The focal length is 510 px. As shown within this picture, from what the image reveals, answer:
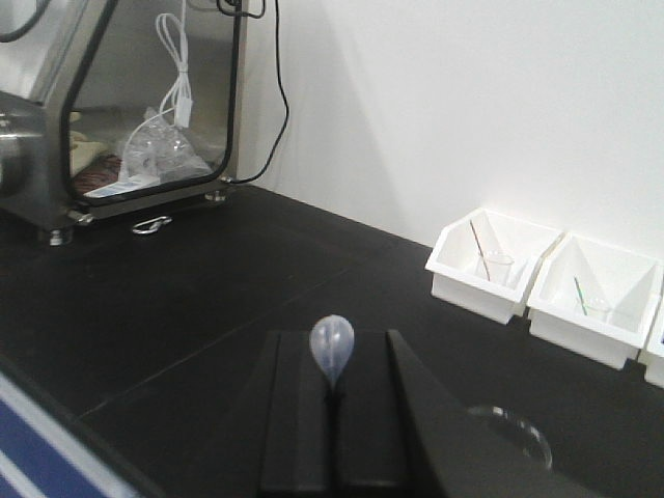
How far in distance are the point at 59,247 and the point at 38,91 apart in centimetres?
25.8

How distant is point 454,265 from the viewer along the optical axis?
898 mm

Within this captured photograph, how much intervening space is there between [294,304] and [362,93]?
518 mm

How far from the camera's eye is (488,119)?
0.964m

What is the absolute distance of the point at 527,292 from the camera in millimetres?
807

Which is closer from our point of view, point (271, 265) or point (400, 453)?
point (400, 453)

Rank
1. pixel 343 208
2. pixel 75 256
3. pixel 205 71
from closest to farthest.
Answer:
pixel 75 256
pixel 205 71
pixel 343 208

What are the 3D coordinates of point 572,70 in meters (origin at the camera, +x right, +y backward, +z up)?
(0.406, -0.868, 0.278)

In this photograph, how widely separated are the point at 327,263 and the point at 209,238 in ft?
0.780

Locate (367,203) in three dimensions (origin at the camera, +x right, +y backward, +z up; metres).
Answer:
(0.083, -1.154, 0.069)

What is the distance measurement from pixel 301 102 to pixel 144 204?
1.400 feet

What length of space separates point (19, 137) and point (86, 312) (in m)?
0.324

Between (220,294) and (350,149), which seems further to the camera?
(350,149)

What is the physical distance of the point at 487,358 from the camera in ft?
2.385

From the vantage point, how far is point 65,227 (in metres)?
0.871

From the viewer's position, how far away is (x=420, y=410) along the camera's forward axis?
0.085m

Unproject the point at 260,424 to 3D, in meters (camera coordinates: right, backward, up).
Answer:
(-0.012, -0.085, -0.032)

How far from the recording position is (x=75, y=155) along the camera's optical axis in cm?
85.4

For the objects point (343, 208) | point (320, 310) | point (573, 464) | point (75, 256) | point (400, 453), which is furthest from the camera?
point (343, 208)

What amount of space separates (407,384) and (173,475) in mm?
457

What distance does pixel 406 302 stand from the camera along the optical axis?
85.2 cm

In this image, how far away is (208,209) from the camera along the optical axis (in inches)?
45.18

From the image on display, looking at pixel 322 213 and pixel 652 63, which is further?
pixel 322 213
